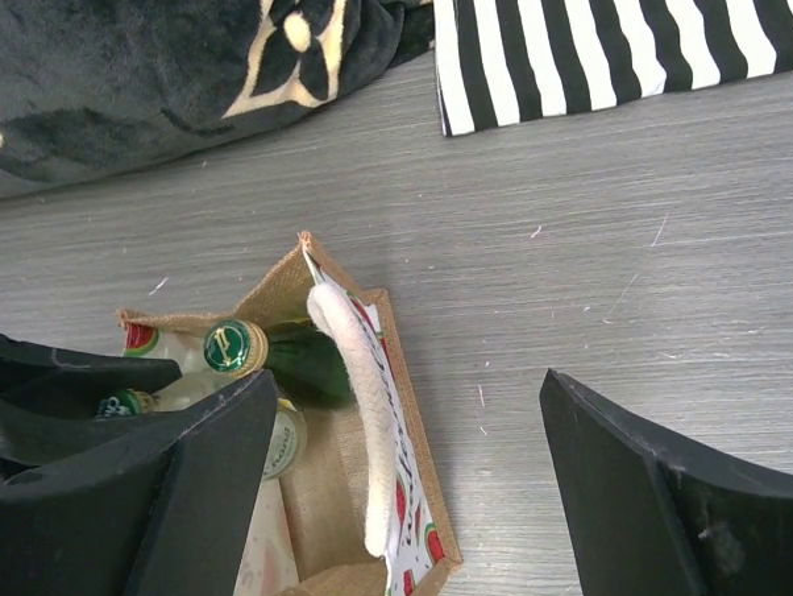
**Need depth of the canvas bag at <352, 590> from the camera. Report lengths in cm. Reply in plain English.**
The distance between the lens and the canvas bag at <352, 590> is 29.6 cm.

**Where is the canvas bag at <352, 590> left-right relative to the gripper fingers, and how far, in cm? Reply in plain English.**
Lining my fingers up with the canvas bag at <352, 590> takes a sideways move of 3.4 cm left.

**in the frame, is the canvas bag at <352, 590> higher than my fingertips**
No.

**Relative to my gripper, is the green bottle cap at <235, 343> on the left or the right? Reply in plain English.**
The green bottle cap at <235, 343> lies to the gripper's left.

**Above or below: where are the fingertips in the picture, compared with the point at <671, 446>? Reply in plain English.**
In the picture, the fingertips are above the point at <671, 446>.

